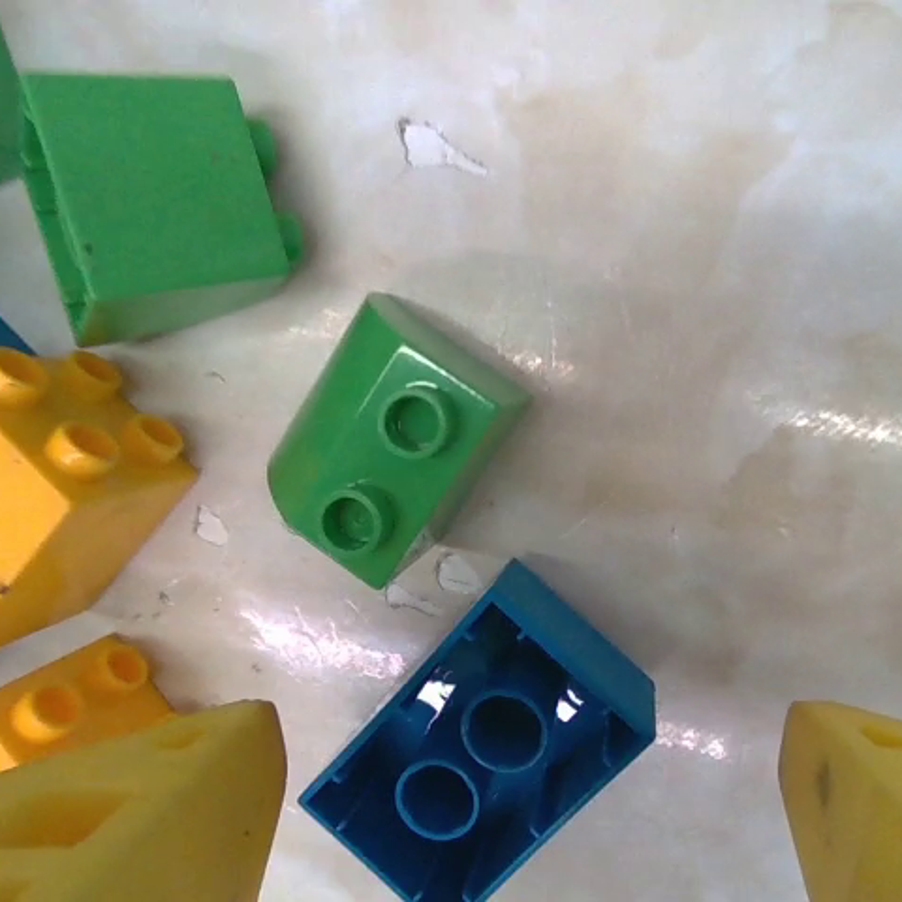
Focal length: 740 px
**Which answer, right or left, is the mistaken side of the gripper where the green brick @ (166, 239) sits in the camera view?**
right

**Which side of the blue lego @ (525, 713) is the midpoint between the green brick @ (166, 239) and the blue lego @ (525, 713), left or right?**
left

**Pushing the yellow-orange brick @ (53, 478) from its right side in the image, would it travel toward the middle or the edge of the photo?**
the edge

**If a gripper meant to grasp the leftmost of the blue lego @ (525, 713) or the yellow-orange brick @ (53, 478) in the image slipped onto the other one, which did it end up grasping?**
the blue lego

